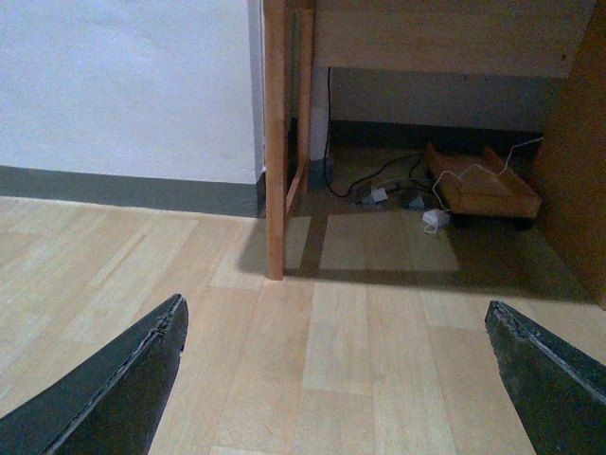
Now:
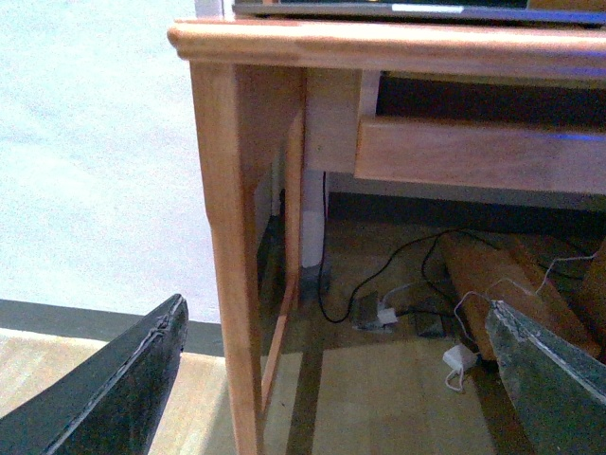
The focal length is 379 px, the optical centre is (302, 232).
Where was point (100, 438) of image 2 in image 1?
on the gripper
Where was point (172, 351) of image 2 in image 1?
on the gripper
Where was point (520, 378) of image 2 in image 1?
on the gripper
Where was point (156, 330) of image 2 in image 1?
on the gripper
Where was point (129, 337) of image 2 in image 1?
on the gripper
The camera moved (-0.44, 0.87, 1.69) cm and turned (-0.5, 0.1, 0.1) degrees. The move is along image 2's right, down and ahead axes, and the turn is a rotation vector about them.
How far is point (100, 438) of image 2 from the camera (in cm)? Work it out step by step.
Match in image 1: it moves with the camera, so can't triangulate
Estimated depth ≈ 6.5 cm
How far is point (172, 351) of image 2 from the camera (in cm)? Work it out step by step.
Match in image 1: it moves with the camera, so can't triangulate
Estimated depth ≈ 9.1 cm
